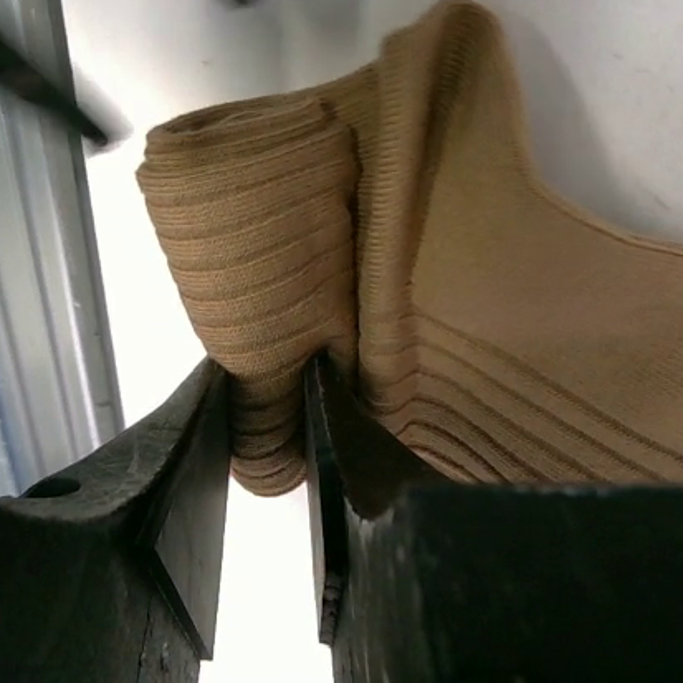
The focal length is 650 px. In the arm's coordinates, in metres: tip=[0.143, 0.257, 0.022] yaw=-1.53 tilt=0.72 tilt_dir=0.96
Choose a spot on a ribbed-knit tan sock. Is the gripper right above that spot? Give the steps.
Ribbed-knit tan sock: pixel (366, 215)
Spot straight below the gripper: (306, 336)
Gap right in the image ~ 0.023 m
Gap up in the image ~ 0.040 m
Image right, in the arm's axes = (cos(yaw), sin(yaw)) = (cos(-1.53), sin(-1.53)) = (0.041, -0.999)
Image up, in the arm's axes = (-sin(yaw), cos(yaw)) = (0.999, 0.041)
Move = gap right * image right + gap up * image up = 0.023 * (0.041, -0.999) + 0.040 * (0.999, 0.041) = (0.041, -0.021) m
Target = tip + move = (0.143, 0.257) + (0.041, -0.021) = (0.184, 0.236) m
Length of the move = sqrt(0.041**2 + (-0.021)**2) = 0.046 m
Lined up (within 0.02 m)? 0.046 >= 0.02, so no
